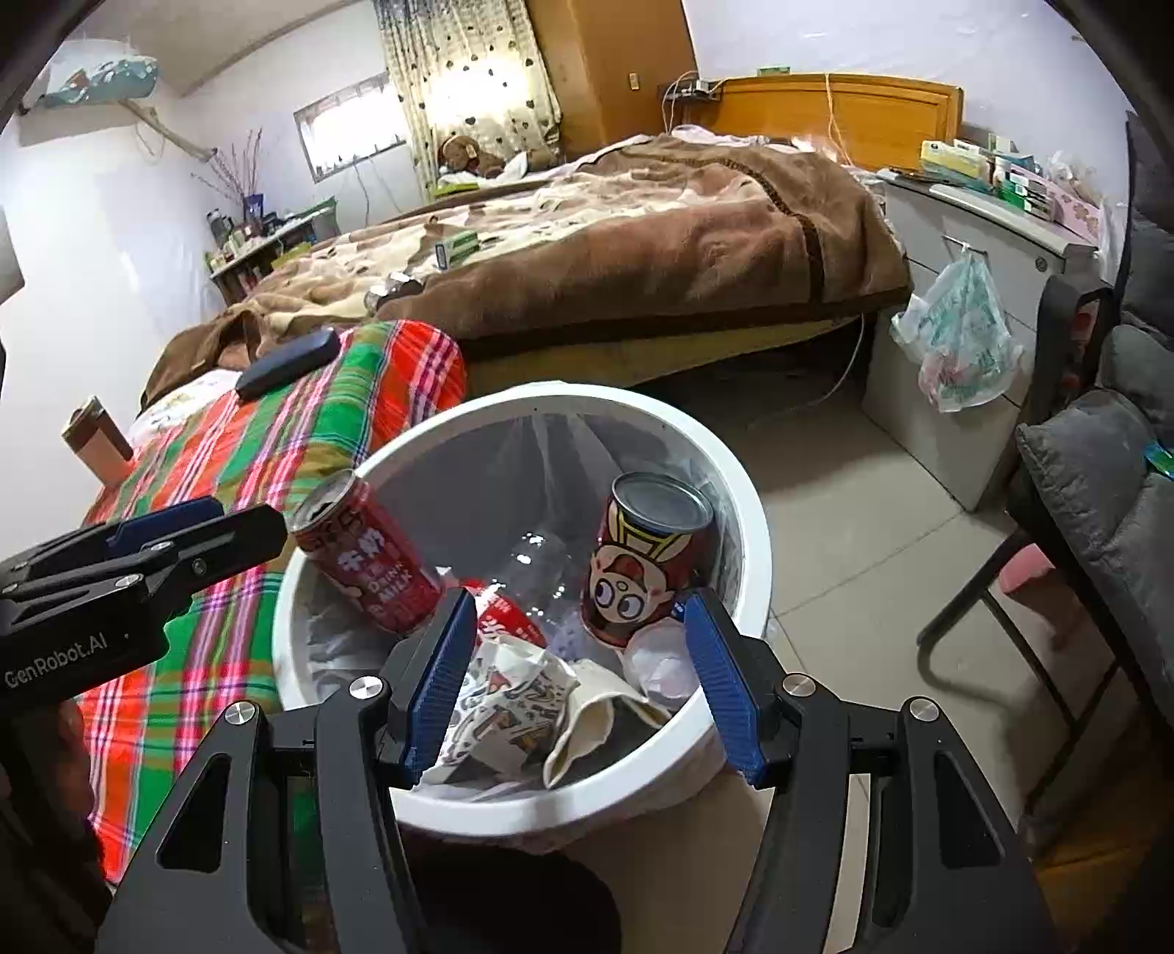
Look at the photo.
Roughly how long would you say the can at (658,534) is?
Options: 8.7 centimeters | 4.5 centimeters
8.7 centimeters
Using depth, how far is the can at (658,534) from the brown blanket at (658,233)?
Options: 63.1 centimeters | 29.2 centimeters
63.1 centimeters
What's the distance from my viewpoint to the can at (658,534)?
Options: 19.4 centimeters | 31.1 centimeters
19.4 centimeters
